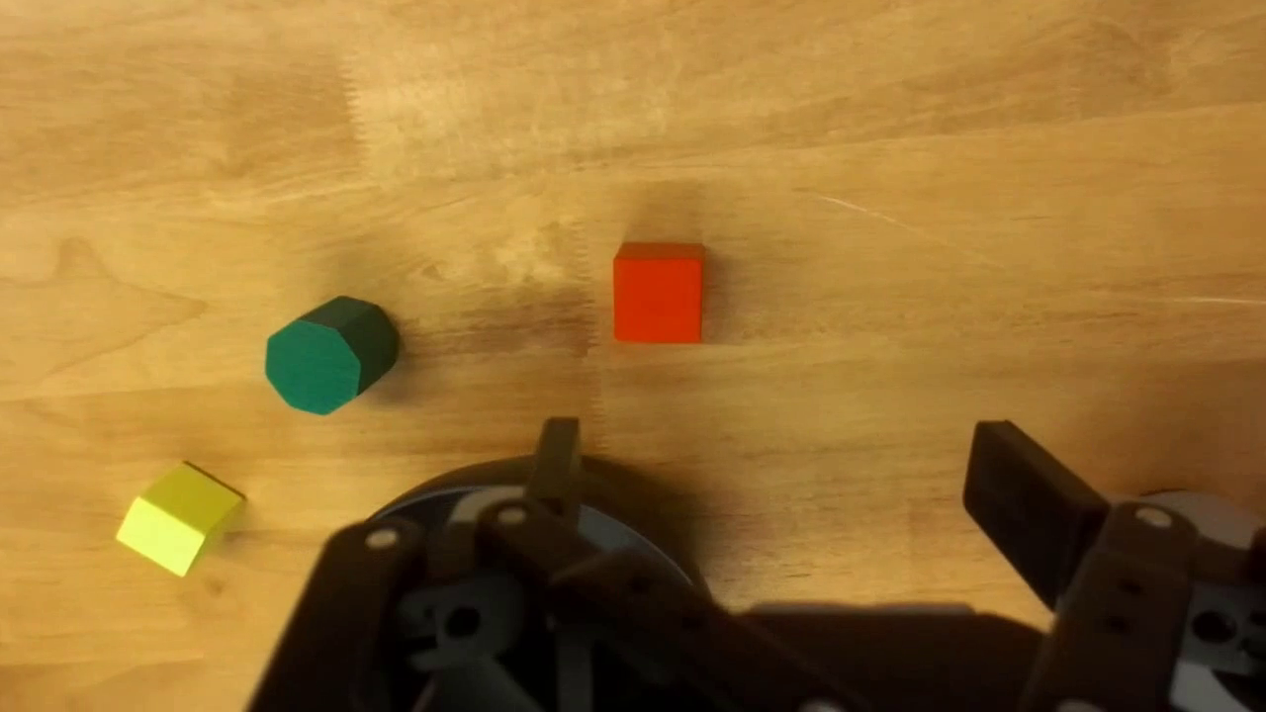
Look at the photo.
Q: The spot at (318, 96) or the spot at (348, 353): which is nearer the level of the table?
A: The spot at (318, 96).
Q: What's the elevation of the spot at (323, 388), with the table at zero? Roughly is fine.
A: About 4 cm.
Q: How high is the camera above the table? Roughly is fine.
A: About 29 cm.
